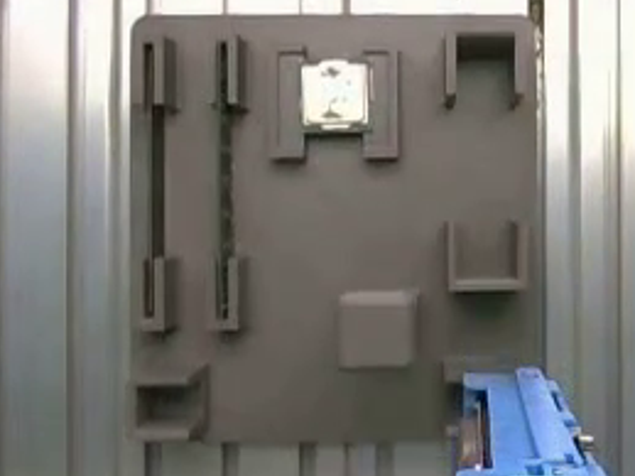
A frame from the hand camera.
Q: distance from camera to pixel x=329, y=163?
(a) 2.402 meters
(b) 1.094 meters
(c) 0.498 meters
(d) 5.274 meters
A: (c)
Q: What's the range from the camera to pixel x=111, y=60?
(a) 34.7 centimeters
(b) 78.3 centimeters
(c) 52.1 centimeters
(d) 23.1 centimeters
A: (c)
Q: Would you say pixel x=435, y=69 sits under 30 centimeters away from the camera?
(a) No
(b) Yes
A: (a)
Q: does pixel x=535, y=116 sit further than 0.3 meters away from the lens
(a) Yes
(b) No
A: (a)
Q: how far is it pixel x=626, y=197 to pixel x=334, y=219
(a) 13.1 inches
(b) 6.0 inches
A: (b)
